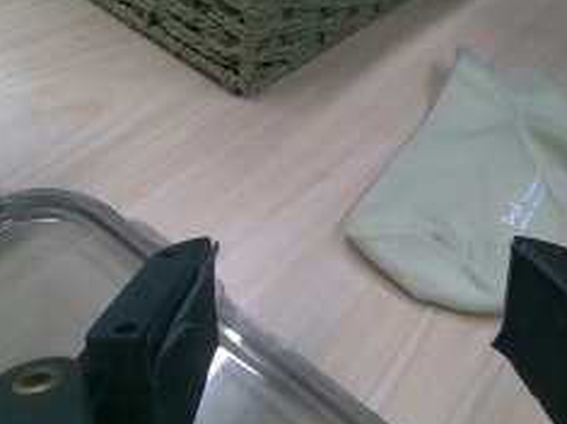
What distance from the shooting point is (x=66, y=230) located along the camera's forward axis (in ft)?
0.567

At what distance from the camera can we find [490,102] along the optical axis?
26.5cm

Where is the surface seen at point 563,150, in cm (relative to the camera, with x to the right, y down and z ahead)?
(13.5, -3.0, 24.6)

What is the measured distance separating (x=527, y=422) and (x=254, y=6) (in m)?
0.174

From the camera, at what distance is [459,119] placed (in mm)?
252

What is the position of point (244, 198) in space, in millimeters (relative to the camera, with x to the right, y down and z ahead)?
(-14, -5, 198)

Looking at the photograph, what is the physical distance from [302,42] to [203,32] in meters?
0.046

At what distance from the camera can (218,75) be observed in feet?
0.768

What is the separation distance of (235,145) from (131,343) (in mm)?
154

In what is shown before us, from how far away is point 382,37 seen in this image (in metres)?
0.292

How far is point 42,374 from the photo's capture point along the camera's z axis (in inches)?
2.72

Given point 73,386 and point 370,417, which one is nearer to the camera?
point 73,386

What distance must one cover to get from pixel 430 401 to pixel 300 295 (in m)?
0.053

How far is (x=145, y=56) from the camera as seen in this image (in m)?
0.243

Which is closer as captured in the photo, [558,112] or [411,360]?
[411,360]

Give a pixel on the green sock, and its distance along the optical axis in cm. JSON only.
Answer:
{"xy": [476, 193], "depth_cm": 22.0}

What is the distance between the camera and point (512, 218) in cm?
21.5

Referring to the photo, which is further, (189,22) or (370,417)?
(189,22)
